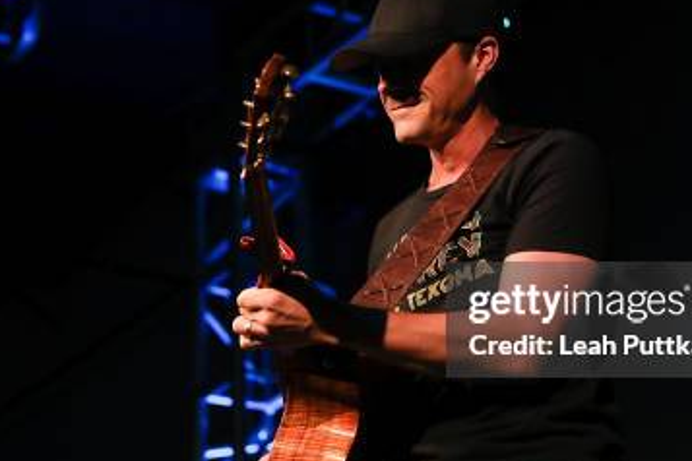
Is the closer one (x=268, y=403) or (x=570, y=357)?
(x=570, y=357)

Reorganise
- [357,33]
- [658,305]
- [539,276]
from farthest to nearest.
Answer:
[357,33]
[658,305]
[539,276]

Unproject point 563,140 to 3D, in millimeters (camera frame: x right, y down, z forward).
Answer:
(390, -162, 2649)

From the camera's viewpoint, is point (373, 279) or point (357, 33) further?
point (357, 33)

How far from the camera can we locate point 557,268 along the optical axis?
2.49 m

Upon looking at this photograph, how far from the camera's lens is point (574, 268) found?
250cm

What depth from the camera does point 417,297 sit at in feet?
9.03

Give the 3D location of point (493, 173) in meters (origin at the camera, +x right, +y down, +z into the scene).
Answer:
(0.27, -0.11, 2.74)

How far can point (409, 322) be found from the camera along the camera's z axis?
2.49 m

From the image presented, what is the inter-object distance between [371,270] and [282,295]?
0.67m

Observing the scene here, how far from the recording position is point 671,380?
18.3 feet

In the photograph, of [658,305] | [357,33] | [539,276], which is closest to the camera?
[539,276]

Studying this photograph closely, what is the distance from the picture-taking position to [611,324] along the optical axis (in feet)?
8.56

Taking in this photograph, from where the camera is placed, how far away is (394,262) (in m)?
2.87

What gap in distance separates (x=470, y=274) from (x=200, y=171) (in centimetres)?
563

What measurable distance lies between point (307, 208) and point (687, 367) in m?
2.90

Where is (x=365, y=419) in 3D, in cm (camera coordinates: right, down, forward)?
(4, 34, 270)

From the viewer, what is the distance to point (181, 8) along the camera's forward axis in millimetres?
8260

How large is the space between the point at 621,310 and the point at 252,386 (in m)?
4.85

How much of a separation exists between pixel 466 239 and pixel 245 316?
0.47 m

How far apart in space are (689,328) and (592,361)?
7.35 feet

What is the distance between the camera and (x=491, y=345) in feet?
8.16

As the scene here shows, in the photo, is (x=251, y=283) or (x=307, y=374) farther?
(x=251, y=283)
